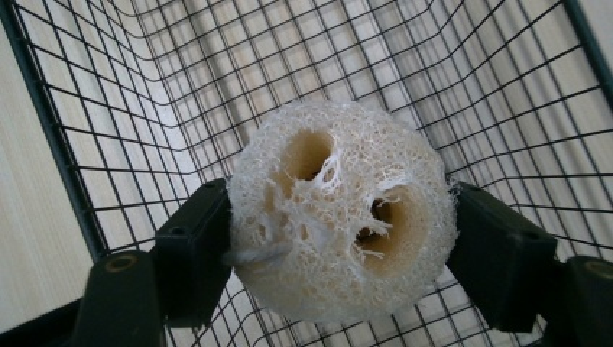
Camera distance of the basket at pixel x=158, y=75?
Its depth is about 16.9 cm.
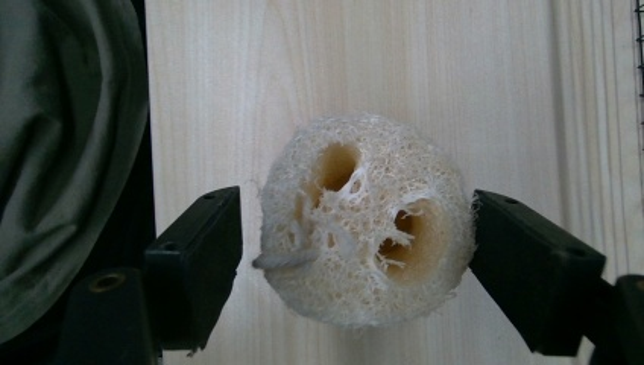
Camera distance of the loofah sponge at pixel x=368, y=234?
Its depth is about 9.2 cm.
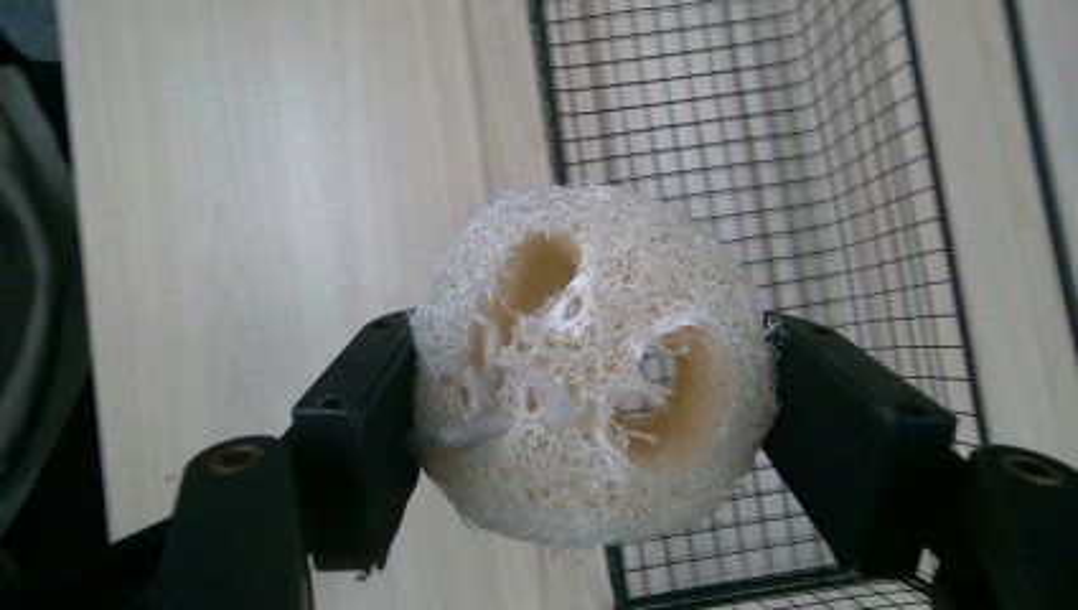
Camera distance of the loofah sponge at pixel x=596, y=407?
Its depth is about 7.3 cm.
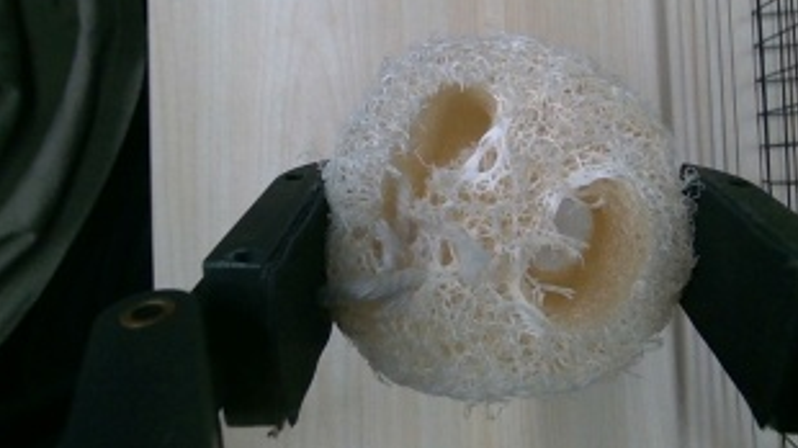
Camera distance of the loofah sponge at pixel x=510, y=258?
Its depth is about 7.3 cm.
